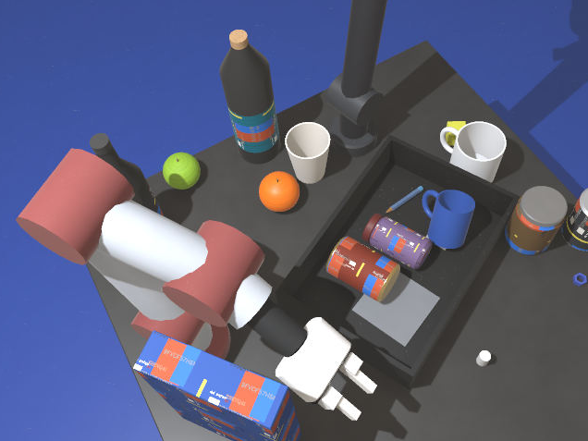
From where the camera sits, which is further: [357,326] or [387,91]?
[387,91]

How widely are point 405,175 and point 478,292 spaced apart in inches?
10.56

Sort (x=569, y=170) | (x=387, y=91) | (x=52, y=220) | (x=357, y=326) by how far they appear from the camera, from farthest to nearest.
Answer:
(x=569, y=170) → (x=387, y=91) → (x=357, y=326) → (x=52, y=220)

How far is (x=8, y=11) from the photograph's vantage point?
252.7 centimetres

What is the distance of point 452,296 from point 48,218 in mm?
709

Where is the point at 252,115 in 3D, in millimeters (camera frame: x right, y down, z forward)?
(-74, -191, 1167)

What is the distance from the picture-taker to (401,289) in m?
1.150

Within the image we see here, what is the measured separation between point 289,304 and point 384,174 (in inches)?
13.55

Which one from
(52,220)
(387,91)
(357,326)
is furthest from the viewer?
(387,91)

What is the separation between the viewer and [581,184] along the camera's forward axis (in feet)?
6.500

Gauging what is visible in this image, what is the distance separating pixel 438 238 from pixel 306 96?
117.6 centimetres

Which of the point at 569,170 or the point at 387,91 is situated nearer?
the point at 387,91

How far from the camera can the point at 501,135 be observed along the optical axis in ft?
3.886

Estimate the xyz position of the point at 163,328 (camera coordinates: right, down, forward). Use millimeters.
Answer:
(-191, 158, 940)

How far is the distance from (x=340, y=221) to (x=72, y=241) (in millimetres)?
576

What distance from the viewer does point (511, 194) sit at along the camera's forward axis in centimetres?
114.8

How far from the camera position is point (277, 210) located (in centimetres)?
121.4

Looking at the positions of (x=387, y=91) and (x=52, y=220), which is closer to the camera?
(x=52, y=220)

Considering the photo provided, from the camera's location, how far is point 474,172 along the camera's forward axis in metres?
1.190

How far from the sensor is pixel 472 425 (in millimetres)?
1038

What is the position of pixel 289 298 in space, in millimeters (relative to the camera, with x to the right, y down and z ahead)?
(-7, 130, 1081)

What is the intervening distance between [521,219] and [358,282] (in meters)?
0.292

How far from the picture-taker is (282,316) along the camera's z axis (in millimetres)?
859
